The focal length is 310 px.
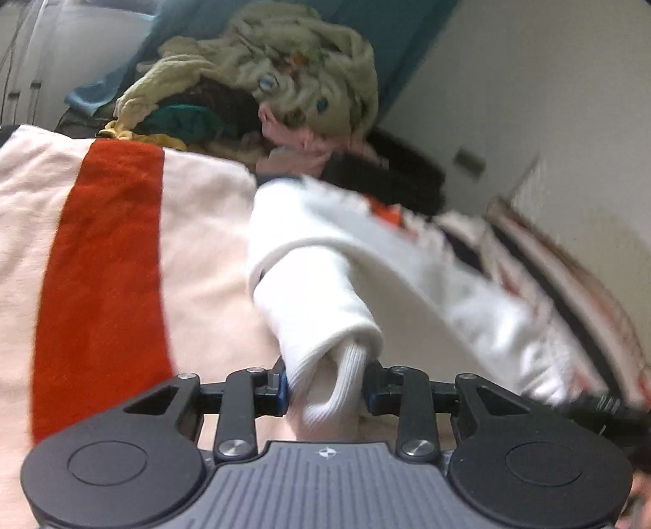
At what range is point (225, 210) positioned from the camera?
31.6cm

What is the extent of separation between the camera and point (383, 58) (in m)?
1.49

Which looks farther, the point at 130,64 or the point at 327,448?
the point at 130,64

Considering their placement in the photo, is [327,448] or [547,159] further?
[547,159]

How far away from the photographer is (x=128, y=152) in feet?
0.93

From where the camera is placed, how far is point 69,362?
12.7 centimetres

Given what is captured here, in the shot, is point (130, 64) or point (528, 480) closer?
point (528, 480)

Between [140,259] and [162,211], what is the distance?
68 mm

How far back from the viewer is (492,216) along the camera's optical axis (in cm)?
105.9

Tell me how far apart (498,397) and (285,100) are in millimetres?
1101

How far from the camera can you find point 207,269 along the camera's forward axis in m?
0.25

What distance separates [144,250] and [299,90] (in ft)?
3.23

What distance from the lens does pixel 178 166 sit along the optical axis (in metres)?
0.32

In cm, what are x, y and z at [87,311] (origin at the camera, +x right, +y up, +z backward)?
(-15.5, -2.8, -15.9)

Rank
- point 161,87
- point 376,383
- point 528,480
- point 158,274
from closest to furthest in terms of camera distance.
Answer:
point 528,480, point 376,383, point 158,274, point 161,87

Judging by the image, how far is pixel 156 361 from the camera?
0.17m

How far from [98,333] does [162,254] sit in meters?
0.10

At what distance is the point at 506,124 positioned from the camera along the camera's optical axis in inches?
47.99

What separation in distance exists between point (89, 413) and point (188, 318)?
4.06 inches

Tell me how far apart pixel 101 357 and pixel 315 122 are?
3.509 feet

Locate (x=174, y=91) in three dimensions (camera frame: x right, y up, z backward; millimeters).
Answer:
(-460, 536, -774)

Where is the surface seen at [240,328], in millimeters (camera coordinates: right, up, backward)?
(-64, -47, -227)

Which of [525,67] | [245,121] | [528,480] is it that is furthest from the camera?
[525,67]
